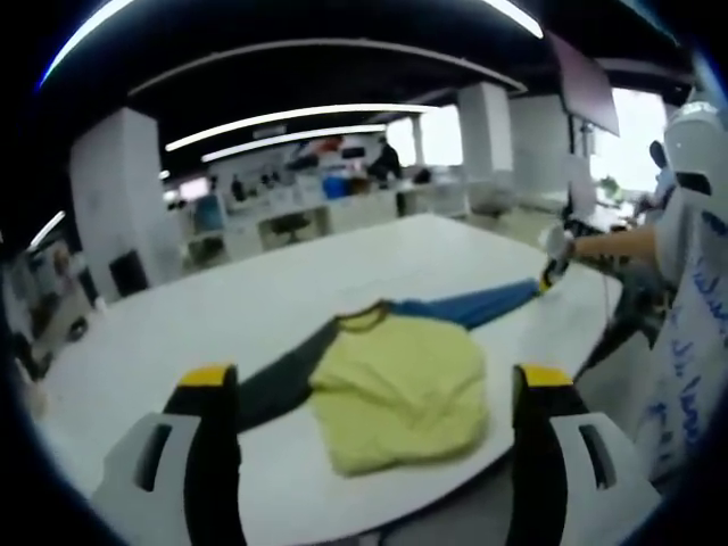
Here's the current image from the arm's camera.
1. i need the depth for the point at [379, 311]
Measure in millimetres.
576 millimetres
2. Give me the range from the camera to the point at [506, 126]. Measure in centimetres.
367.6 centimetres
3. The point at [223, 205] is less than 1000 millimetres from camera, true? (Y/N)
N
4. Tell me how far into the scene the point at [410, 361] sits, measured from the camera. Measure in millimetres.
410 millimetres
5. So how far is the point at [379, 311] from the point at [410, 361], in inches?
7.3 inches
